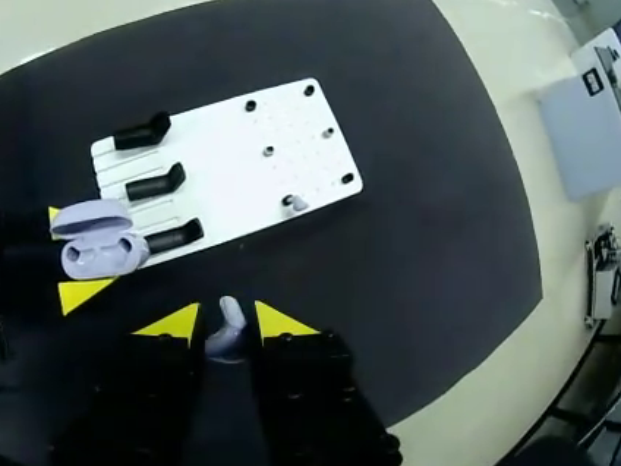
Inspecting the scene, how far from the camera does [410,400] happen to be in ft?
1.28

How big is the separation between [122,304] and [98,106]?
244 mm

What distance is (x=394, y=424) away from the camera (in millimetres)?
383

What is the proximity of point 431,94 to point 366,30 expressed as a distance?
0.14 m

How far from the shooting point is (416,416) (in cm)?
39.5

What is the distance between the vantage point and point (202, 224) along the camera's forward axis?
31.7 centimetres

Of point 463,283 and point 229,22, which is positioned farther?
point 463,283

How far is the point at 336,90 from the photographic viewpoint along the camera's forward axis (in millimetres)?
386

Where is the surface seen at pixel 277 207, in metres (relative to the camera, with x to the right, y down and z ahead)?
(-0.037, -0.029, 0.343)

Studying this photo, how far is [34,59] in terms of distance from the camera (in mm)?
258

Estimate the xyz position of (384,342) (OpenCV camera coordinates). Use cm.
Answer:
(10.1, 14.1, 38.0)

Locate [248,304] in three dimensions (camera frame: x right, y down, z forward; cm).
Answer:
(-6.6, 7.9, 33.1)

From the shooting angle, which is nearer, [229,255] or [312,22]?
[229,255]

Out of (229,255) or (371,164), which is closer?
(229,255)

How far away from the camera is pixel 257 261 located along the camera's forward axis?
337 mm

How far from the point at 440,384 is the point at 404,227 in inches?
9.93

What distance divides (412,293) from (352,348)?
10.6 cm

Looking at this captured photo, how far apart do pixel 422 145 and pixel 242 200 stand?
0.27m

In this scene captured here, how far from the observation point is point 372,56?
41.3 centimetres

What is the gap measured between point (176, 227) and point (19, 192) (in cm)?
21.9

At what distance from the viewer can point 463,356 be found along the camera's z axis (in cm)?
42.4
